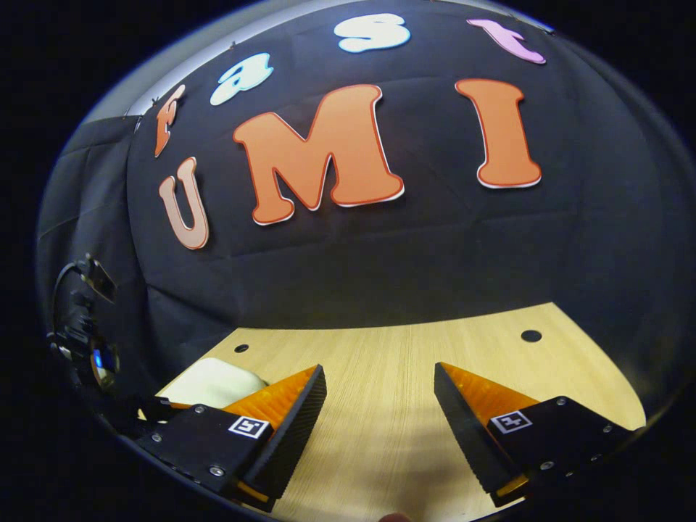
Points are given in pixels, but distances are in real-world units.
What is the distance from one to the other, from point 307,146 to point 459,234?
15.30 inches

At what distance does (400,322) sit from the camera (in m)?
0.598

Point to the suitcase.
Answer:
[212,380]

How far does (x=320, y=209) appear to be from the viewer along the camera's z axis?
494 millimetres

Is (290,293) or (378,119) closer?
(378,119)

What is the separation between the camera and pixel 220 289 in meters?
0.682

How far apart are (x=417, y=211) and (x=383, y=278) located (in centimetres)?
19.7

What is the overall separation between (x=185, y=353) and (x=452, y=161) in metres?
1.110

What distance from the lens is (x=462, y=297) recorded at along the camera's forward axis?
1.714 feet

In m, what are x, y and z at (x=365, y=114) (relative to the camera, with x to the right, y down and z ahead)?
(0.025, -0.336, 0.386)

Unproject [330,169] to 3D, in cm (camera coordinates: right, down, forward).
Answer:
(-3.9, -21.4, 44.8)

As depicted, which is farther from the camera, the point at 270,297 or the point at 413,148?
the point at 270,297

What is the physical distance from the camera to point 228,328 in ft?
2.492

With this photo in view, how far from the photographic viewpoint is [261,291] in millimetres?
648

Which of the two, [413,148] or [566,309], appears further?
[566,309]

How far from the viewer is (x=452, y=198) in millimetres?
419

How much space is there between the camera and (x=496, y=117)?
1.049 ft

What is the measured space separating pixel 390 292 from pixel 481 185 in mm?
351
